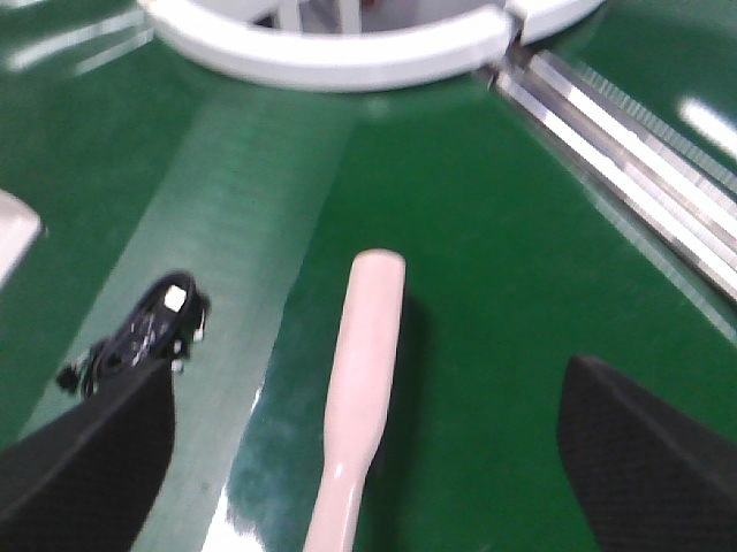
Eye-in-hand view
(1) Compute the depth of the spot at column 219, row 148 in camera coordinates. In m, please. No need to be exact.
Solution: ~0.53 metres
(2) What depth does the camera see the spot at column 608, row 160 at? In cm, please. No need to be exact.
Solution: ~51 centimetres
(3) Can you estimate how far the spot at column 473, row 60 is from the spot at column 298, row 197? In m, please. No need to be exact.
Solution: ~0.24 metres
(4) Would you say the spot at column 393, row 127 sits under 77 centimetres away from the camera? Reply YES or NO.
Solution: YES
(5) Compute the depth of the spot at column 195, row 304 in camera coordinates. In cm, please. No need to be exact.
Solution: ~44 centimetres
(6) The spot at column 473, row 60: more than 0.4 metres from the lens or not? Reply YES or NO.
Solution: YES
